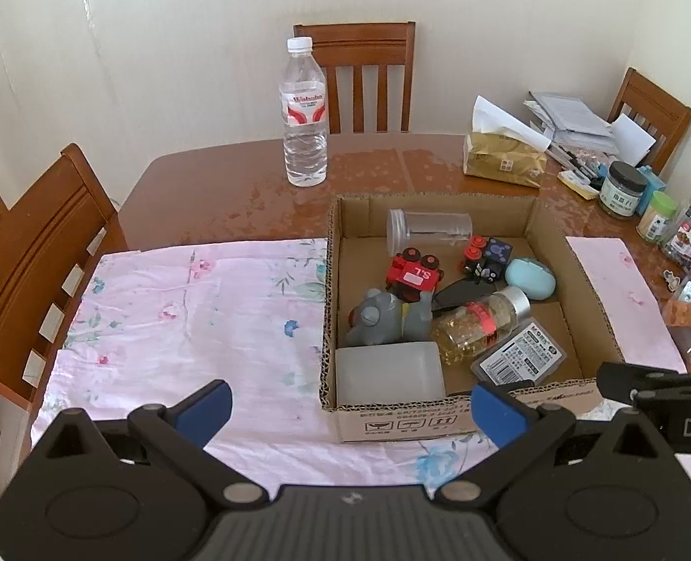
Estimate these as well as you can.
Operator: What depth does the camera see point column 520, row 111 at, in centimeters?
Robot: 123 centimeters
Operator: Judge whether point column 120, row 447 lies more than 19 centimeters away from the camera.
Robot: no
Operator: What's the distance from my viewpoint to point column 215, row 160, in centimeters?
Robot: 62 centimeters
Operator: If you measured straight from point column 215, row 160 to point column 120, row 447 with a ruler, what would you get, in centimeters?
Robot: 62 centimeters
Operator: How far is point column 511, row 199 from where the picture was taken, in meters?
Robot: 0.40 meters
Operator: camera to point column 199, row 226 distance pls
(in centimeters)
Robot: 49 centimeters
